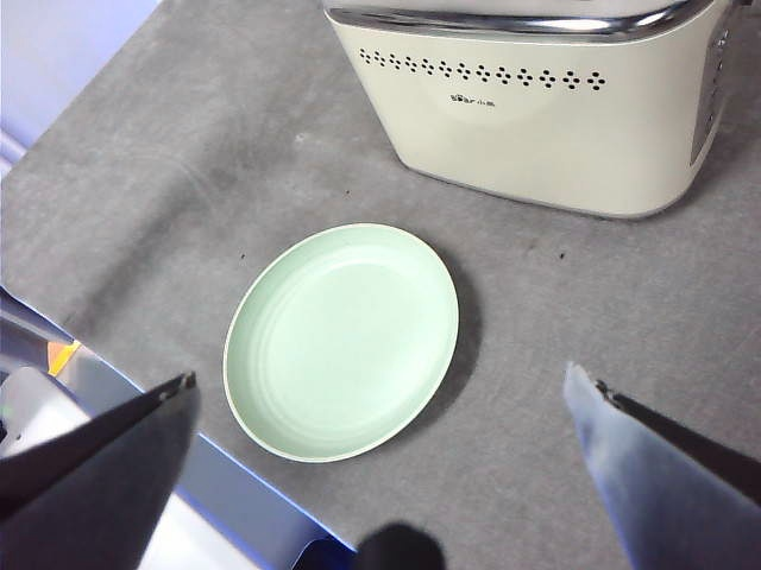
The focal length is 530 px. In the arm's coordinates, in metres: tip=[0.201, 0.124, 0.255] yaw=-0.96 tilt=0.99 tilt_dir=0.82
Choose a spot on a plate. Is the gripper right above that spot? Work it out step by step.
Plate: at (341, 335)
Going straight down, the gripper lands at: (509, 539)
Offset right in the image: about -0.116 m
Offset up in the image: about 0.155 m
Image right, in the arm's axes = (cos(yaw), sin(yaw)) = (cos(-0.96), sin(-0.96)) = (0.574, -0.819)
Image up, in the arm's axes = (-sin(yaw), cos(yaw)) = (0.819, 0.574)
Move = offset right * image right + offset up * image up = -0.116 * (0.574, -0.819) + 0.155 * (0.819, 0.574) = (0.060, 0.184) m
Goal = tip + move = (0.201, 0.124) + (0.060, 0.184) = (0.261, 0.308) m
Distance to move = sqrt(0.060^2 + 0.184^2) = 0.194 m
Lined up (within 0.02 m)? 0.194 >= 0.02, so no
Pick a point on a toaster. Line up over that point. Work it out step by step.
Toaster: at (583, 106)
Going straight down, the gripper lands at: (509, 539)
Offset right in the image: about 0.083 m
Offset up in the image: about 0.203 m
Image right, in the arm's axes = (cos(yaw), sin(yaw)) = (cos(-0.96), sin(-0.96)) = (0.574, -0.819)
Image up, in the arm's axes = (-sin(yaw), cos(yaw)) = (0.819, 0.574)
Move = offset right * image right + offset up * image up = 0.083 * (0.574, -0.819) + 0.203 * (0.819, 0.574) = (0.214, 0.049) m
Goal = tip + move = (0.201, 0.124) + (0.214, 0.049) = (0.415, 0.173) m
Distance to move = sqrt(0.214^2 + 0.049^2) = 0.220 m
Lined up before the move (within 0.02 m)? 0.220 >= 0.02, so no
